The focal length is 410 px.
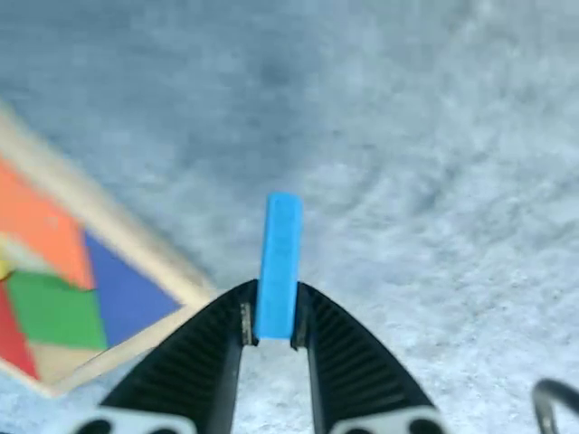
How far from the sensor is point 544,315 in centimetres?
16.0

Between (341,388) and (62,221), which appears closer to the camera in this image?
(341,388)

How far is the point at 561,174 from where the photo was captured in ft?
0.417

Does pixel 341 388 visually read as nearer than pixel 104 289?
Yes

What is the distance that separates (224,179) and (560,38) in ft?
0.339

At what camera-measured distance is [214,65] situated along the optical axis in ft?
0.379

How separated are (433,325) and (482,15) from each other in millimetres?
116

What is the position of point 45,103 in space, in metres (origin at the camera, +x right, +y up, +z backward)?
(-0.078, 0.035, -0.126)

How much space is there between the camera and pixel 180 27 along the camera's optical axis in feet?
0.362

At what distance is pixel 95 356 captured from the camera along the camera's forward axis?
183 millimetres

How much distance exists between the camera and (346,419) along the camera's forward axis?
7.7 cm

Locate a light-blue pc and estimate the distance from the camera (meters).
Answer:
(280, 231), 0.105 meters

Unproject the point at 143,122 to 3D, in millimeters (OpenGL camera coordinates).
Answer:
(-49, 30, -127)

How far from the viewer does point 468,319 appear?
16.5 cm

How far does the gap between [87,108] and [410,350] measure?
0.508ft

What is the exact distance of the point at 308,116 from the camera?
122mm

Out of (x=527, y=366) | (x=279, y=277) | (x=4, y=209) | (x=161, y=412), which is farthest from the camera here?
(x=527, y=366)

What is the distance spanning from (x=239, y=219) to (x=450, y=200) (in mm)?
72
